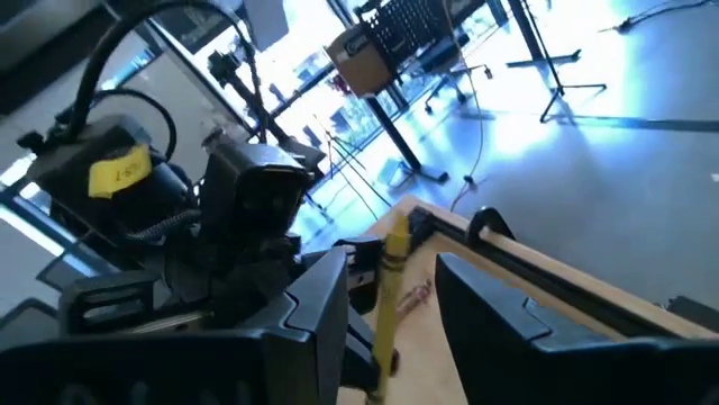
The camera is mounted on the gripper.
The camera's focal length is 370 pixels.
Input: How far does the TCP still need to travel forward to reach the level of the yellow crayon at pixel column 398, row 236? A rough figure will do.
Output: Roughly 31mm
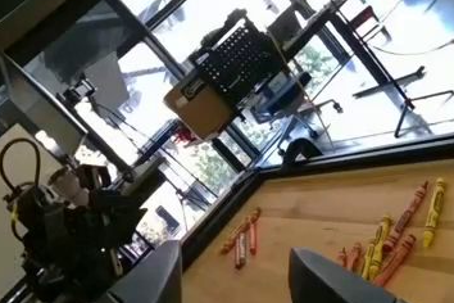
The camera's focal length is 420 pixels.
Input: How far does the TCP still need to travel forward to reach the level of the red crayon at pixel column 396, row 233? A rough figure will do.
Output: Roughly 272mm
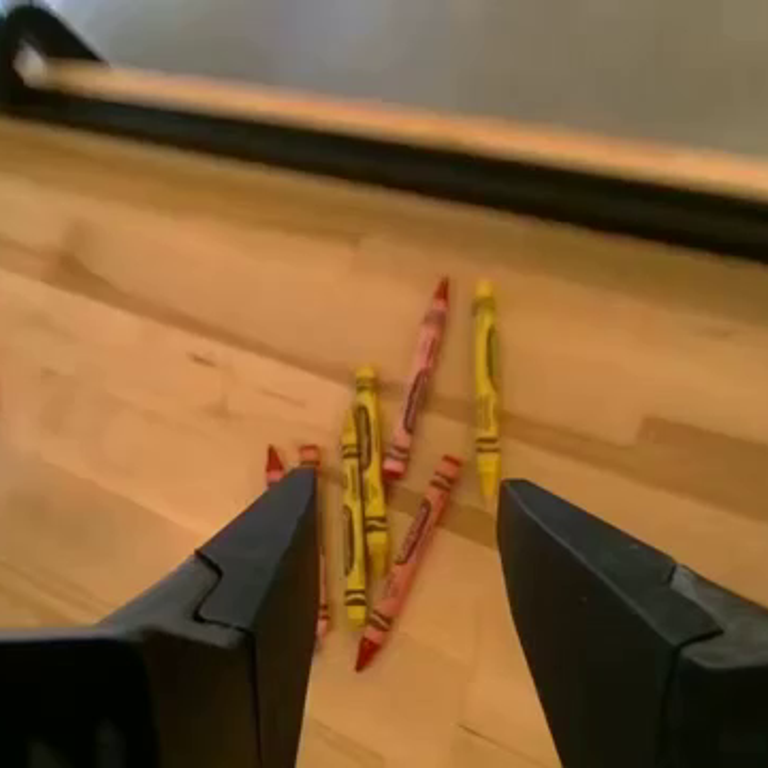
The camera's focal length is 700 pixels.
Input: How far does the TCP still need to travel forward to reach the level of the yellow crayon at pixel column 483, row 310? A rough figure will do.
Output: Roughly 198mm
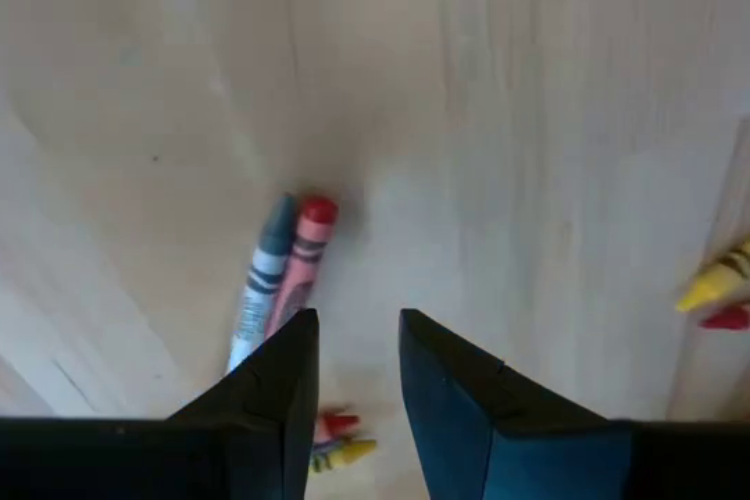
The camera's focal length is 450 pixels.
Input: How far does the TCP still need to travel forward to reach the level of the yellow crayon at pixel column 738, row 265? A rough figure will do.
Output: Roughly 34mm
